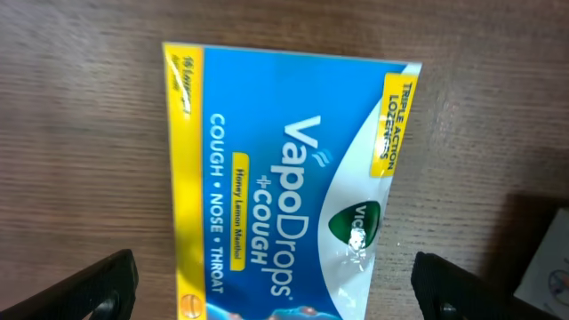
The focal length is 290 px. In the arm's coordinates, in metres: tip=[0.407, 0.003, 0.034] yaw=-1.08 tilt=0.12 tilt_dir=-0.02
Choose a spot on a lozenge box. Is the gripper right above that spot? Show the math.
Lozenge box: pixel (284, 178)
Spot straight below the gripper: (279, 243)
Gap right in the picture ≈ 0.002 m
Gap up in the picture ≈ 0.026 m
Picture right, in the arm's axes = (cos(yaw), sin(yaw)) = (cos(-1.08), sin(-1.08)) = (0.471, -0.882)
Picture up, in the arm's axes = (-sin(yaw), cos(yaw)) = (0.882, 0.471)
Move = gap right × picture right + gap up × picture up = 0.002 × (0.471, -0.882) + 0.026 × (0.882, 0.471) = (0.024, 0.010) m
New position = tip + move = (0.407, 0.003) + (0.024, 0.010) = (0.431, 0.013) m
Length of the move = √(0.024² + 0.010²) = 0.026 m
Lined up (within 0.02 m)? 0.026 ≥ 0.02, so no
